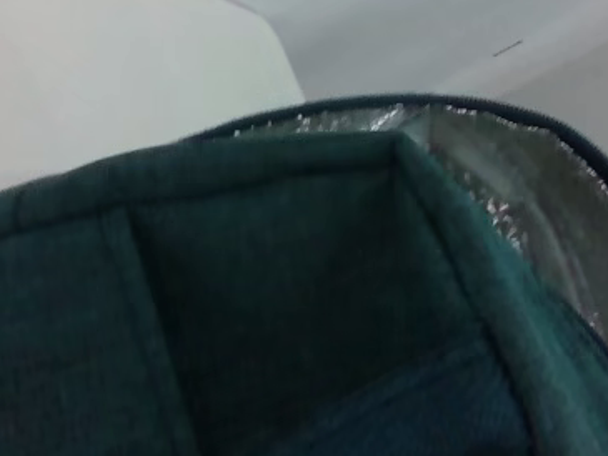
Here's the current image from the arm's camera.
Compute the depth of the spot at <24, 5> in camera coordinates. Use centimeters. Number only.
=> 49.0
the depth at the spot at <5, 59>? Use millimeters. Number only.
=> 456
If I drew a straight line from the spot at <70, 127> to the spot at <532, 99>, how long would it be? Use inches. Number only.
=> 41.6
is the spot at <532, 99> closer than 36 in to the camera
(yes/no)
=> no
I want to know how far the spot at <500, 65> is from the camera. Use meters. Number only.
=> 1.308
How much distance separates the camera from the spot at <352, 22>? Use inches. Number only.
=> 36.2
